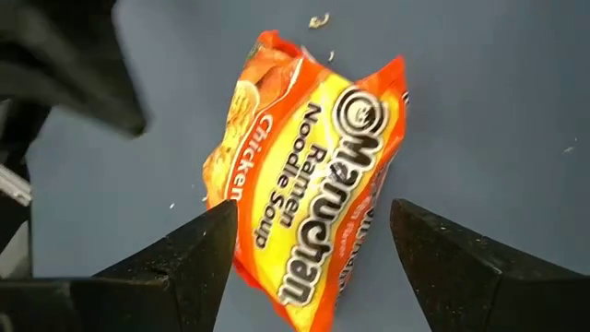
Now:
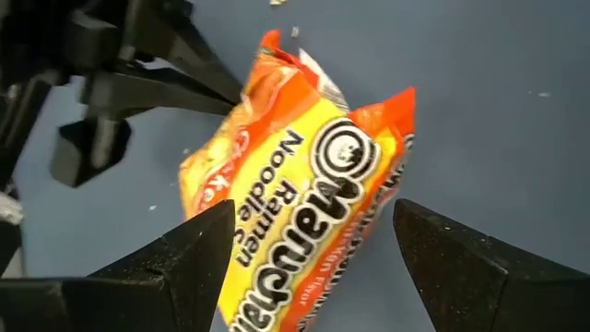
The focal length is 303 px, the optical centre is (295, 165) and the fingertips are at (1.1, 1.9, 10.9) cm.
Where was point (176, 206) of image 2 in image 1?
[195, 201]
